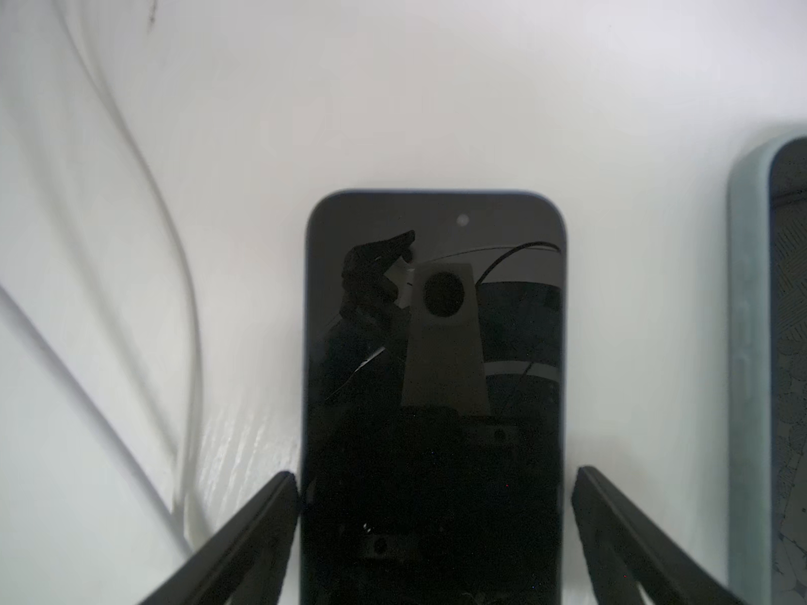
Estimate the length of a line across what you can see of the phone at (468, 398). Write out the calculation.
Real span ≈ 7.1 cm
Opposite edges: (304, 397), (562, 400)
Span in pixels = √((562 - 304)² + (400 - 397)²) = 258 px
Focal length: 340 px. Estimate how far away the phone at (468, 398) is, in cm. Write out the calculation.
Depth = focal length × real span / span in pixels = 340 × 7.1 / 258 = 9.4 cm
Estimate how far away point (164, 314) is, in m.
0.104
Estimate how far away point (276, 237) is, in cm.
10.5
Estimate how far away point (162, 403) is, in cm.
10.3
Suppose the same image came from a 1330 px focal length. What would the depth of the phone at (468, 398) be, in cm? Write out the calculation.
Depth = focal length × real span / span in pixels = 1330 × 7.1 / 258 = 36.6 cm
